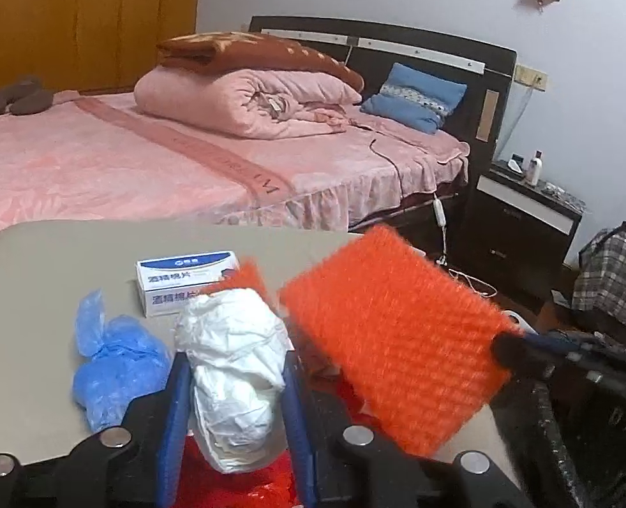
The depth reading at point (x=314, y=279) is 0.26 m.
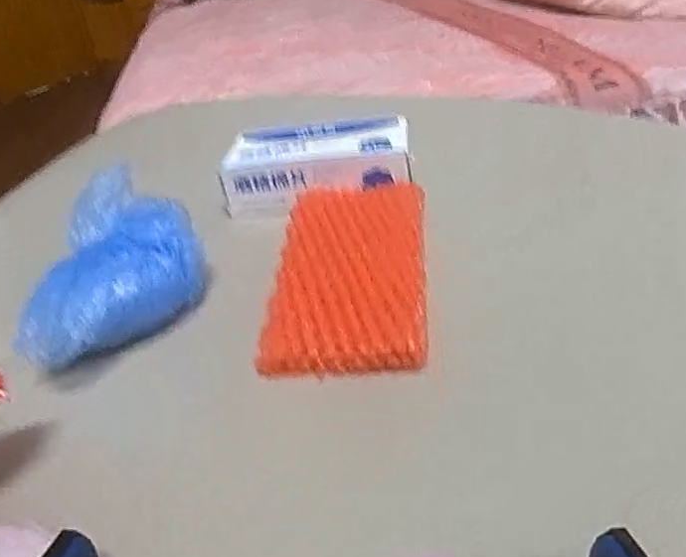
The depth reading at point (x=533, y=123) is 0.40 m.
